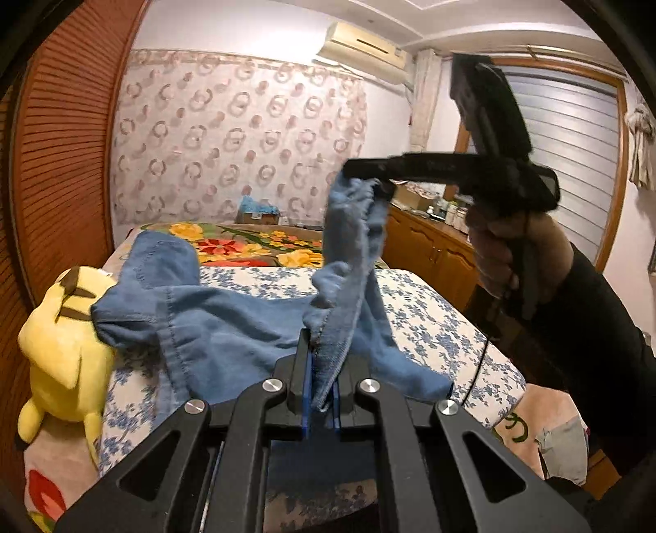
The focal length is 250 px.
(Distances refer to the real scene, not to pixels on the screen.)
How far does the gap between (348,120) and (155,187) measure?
1780mm

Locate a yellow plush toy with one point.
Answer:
(62,344)

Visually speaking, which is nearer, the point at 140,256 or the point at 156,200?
the point at 140,256

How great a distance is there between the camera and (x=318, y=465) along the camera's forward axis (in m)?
0.190

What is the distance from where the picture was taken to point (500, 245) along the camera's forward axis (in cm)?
13.6

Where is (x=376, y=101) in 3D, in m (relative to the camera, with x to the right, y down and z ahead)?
(0.530, -1.669, 1.988)

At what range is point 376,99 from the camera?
1.979 m

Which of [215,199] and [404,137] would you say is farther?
[404,137]

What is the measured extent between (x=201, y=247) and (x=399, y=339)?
41.21 inches

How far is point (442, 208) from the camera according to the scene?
1.884 metres

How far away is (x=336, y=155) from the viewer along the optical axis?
2.119 m

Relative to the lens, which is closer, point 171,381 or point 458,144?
point 171,381

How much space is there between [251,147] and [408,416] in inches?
85.87

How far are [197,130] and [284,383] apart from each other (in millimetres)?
2146

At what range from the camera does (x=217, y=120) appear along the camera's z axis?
5.322 ft

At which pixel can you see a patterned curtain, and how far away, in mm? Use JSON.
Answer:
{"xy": [238, 135], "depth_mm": 1756}

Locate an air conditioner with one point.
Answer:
(360,45)

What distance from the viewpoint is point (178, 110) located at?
143.3 centimetres

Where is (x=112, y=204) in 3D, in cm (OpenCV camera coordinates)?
(-176.5, -59.6, 153.6)

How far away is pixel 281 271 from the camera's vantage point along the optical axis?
53.9cm
